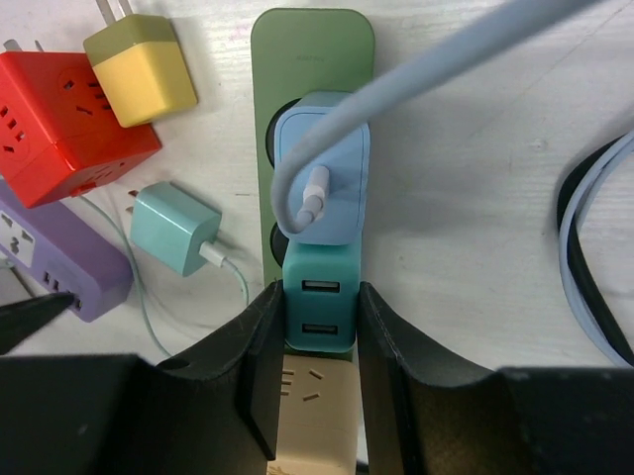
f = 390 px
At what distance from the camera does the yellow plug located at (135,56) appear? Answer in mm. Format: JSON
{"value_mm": 184}
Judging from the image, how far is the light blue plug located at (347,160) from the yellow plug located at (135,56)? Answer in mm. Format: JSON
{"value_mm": 135}
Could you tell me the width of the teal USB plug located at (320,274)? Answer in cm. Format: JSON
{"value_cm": 2.4}
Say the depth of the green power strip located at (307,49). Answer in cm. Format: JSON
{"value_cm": 14.1}
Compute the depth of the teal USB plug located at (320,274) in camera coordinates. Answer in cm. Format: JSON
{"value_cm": 12.7}
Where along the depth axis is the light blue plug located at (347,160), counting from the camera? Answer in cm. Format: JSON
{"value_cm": 11.6}
